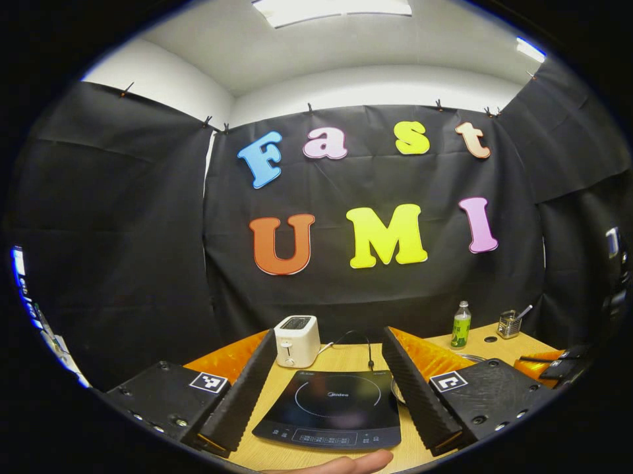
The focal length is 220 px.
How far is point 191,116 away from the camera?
0.878m

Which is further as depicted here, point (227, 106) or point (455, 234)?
point (227, 106)

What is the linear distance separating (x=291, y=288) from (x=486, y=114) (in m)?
1.658

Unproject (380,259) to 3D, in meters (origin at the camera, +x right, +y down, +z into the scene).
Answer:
(0.269, 0.107, 0.860)

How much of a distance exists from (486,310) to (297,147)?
1.291 meters

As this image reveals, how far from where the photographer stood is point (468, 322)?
474 mm

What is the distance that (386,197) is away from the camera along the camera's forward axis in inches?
35.10

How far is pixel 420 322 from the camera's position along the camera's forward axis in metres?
0.755

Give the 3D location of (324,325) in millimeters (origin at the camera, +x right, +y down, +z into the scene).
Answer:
(30, 434, 836)

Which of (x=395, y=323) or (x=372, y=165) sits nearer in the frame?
(x=395, y=323)

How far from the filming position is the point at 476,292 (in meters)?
0.700

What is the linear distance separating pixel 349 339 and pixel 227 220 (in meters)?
0.847

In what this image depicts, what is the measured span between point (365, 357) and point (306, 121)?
50.91 inches

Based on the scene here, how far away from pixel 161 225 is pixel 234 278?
44.3cm

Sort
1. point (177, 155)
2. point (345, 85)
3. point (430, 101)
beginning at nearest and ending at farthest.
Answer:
point (177, 155), point (430, 101), point (345, 85)

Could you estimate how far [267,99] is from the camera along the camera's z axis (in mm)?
1685

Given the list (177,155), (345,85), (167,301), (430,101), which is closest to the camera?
(167,301)

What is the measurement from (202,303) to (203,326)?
122mm

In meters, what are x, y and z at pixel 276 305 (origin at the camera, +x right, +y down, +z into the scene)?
(-0.183, 0.348, 0.886)

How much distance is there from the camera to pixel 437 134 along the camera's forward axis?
885 mm

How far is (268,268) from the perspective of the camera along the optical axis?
0.924 metres

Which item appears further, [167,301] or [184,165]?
[184,165]

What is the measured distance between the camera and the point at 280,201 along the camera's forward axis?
0.969m
